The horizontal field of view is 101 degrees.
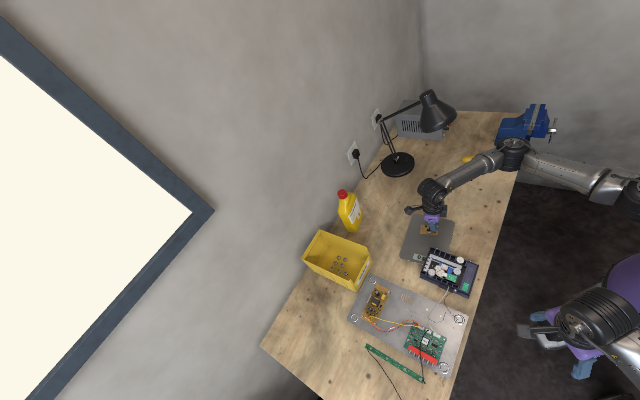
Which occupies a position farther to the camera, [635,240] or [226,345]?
[635,240]

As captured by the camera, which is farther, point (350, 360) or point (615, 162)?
point (615, 162)

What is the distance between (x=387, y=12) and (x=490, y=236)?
1092 millimetres

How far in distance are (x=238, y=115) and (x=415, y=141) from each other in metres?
1.020

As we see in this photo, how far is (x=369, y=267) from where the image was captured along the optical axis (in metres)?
1.081

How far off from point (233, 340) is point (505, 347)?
148.7 centimetres

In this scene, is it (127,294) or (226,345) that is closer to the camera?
(127,294)

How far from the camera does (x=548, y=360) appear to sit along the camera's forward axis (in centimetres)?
139.1

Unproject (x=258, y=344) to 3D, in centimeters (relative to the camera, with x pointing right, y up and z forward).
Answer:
(-24.6, -57.7, 105.7)

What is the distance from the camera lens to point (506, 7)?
1.296 meters

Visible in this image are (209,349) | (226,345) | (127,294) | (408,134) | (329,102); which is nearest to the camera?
(127,294)

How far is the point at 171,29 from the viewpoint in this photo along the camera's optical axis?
0.569 meters

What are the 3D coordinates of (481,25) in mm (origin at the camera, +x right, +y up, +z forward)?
(856, 925, 1403)

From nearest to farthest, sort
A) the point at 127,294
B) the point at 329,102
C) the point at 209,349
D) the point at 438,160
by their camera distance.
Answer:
the point at 127,294
the point at 209,349
the point at 329,102
the point at 438,160

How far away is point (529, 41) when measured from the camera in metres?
1.351

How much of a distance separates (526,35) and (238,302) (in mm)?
1830

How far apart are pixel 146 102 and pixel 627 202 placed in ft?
3.857

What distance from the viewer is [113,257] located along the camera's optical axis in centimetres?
57.3

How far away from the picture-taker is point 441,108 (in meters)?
0.932

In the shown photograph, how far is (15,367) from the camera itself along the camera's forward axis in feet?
1.604

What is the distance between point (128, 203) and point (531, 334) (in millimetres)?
856

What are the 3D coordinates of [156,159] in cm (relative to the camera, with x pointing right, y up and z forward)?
(-35.7, 8.8, 57.8)

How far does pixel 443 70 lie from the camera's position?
168.7cm
